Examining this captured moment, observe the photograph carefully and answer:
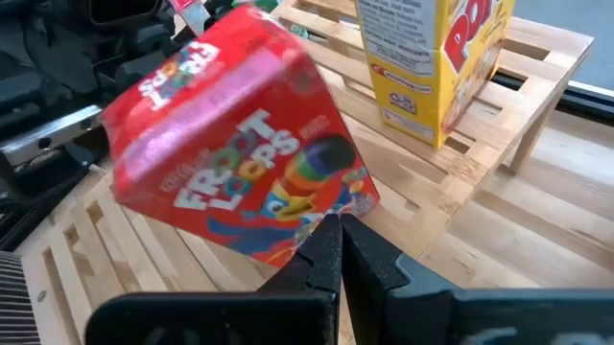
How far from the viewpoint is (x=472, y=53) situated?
0.150 m

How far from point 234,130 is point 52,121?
11.6 cm

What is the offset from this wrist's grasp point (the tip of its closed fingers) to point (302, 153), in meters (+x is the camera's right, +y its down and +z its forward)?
(-0.014, -0.026, 0.009)

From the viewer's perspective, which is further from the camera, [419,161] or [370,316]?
[419,161]

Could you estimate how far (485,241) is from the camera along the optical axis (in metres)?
0.311

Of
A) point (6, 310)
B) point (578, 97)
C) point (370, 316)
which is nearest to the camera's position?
point (370, 316)

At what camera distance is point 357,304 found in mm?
79

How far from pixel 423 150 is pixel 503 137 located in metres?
0.045

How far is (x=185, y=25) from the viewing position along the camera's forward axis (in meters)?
0.668

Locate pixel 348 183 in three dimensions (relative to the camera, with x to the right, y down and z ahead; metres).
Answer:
(0.018, 0.005, 0.152)

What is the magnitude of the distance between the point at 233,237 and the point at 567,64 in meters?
0.218

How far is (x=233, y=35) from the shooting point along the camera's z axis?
0.097 meters

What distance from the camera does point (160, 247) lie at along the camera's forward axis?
231mm

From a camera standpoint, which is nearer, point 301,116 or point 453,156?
point 301,116

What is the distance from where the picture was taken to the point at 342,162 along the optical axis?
137 mm

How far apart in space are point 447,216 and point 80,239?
0.291 metres

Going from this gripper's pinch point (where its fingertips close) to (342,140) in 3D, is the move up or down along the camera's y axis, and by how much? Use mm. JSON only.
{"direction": "up", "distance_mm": 31}

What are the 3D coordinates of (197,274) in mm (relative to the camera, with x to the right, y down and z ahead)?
(-79, 70, 210)

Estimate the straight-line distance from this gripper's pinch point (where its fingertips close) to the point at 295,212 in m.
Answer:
0.038

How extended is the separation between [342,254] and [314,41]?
0.234 m

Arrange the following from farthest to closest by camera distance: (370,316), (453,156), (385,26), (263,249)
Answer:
(453,156) → (263,249) → (385,26) → (370,316)

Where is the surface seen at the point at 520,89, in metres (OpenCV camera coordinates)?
(0.129, -0.052, 0.191)

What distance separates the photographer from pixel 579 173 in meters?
0.308

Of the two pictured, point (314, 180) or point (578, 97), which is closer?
point (314, 180)

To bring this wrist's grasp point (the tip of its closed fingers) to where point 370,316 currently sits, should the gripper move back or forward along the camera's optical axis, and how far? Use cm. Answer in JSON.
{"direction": "back", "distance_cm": 4.0}

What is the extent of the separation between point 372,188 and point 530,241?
226mm

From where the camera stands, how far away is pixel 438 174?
185 millimetres
